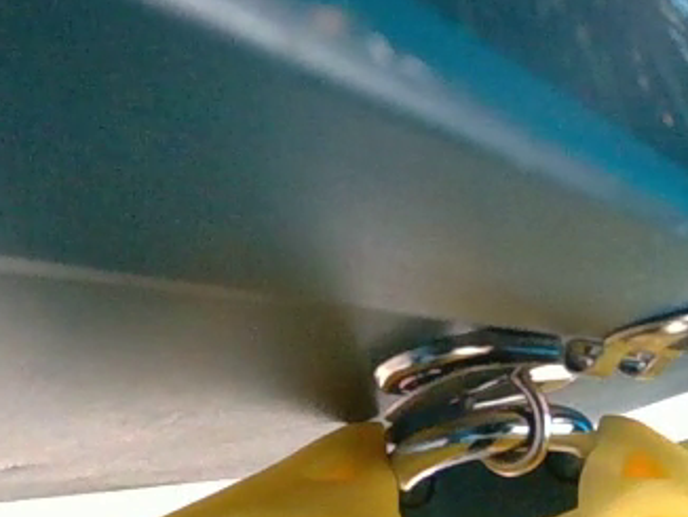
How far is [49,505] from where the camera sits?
0.152 metres

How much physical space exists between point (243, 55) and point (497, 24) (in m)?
0.016

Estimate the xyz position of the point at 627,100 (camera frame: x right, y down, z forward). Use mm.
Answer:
(19, -10, 52)

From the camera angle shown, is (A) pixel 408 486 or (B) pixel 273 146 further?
(A) pixel 408 486

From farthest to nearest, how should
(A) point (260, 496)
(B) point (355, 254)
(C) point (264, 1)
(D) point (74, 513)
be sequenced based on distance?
1. (D) point (74, 513)
2. (A) point (260, 496)
3. (B) point (355, 254)
4. (C) point (264, 1)

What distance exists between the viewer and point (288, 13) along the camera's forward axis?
33 mm

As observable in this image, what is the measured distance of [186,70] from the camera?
0.110 ft

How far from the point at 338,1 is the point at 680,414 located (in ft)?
1.225

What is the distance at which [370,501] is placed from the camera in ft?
0.245

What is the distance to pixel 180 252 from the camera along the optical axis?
4.9cm

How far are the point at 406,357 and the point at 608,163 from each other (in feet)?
0.112

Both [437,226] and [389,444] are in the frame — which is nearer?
[437,226]

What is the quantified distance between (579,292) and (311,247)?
1.04 inches

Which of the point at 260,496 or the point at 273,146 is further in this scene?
the point at 260,496

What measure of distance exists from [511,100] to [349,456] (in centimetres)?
5.1

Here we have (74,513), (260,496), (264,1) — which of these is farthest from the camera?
(74,513)

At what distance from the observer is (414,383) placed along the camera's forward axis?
0.080 m

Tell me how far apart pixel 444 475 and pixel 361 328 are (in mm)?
21

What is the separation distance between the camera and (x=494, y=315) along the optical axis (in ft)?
0.225

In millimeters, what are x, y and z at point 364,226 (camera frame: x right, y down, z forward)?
(1, -2, 49)

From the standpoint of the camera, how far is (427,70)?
0.123 ft

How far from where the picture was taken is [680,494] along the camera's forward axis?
7.0 centimetres

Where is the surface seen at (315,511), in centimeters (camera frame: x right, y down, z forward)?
(-0.2, 2.1, 7.4)
